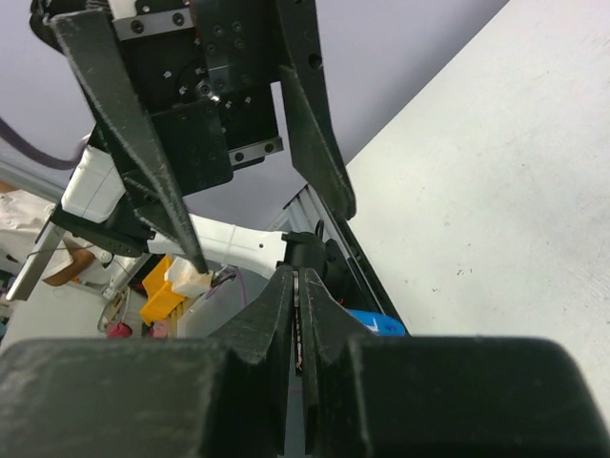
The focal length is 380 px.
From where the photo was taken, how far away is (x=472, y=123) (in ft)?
2.005

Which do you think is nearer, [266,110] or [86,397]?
[86,397]

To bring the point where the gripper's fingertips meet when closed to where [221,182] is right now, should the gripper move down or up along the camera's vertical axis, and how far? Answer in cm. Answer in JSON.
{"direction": "up", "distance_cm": 4.6}

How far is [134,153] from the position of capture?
16.1cm

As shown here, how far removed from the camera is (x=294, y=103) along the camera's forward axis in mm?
190

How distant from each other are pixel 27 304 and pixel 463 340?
2869 millimetres

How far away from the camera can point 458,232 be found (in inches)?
21.34

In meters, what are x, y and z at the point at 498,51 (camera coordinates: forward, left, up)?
(0.639, -0.336, 0.304)

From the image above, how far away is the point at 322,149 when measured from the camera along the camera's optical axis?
0.577ft

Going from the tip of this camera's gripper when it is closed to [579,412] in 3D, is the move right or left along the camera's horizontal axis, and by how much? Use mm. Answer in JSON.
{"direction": "right", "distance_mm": 25}

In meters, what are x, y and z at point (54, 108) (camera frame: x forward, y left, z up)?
(0.610, 0.408, 0.196)

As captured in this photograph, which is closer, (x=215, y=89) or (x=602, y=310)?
(x=215, y=89)

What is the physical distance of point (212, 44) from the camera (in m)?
0.190

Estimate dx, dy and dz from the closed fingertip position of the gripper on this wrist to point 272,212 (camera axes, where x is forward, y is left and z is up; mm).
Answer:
(747, 71, 55)

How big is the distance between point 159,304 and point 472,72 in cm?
91.6

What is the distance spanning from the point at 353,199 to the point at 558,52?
577 millimetres

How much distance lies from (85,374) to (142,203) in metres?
0.188

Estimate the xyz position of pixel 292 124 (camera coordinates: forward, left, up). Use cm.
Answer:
(20.3, 0.6, 5.6)

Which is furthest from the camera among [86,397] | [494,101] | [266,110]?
[494,101]

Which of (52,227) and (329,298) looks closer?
(329,298)

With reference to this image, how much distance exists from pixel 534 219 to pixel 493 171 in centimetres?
10.4

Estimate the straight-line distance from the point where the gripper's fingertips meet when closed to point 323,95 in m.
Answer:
0.090

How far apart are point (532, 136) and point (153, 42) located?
20.59 inches

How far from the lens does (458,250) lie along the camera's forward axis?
0.530m

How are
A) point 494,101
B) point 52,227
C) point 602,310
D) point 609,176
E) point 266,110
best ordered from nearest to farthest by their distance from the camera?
point 266,110, point 602,310, point 609,176, point 494,101, point 52,227

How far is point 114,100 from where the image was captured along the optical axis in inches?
6.40

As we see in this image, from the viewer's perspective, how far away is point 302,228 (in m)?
0.813
